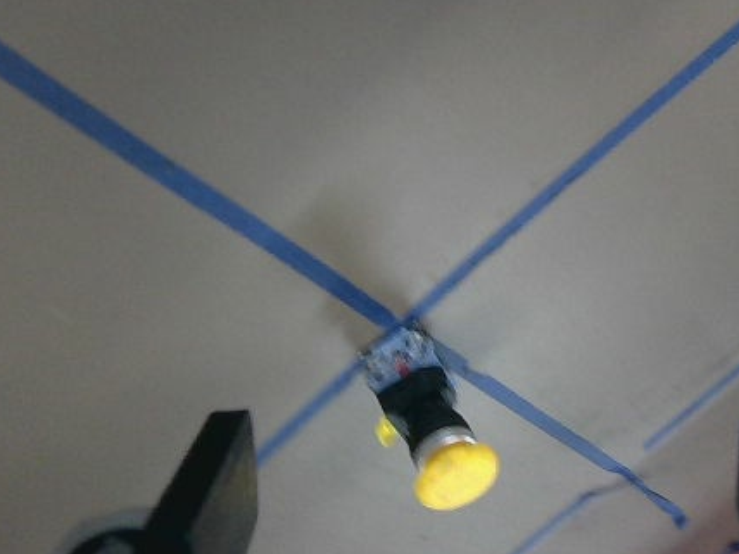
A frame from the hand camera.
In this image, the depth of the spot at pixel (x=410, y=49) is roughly 29 cm.
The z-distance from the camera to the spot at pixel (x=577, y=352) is 44 cm.
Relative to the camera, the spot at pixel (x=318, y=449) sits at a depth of 43 cm.
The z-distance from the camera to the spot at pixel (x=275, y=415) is 40 cm.
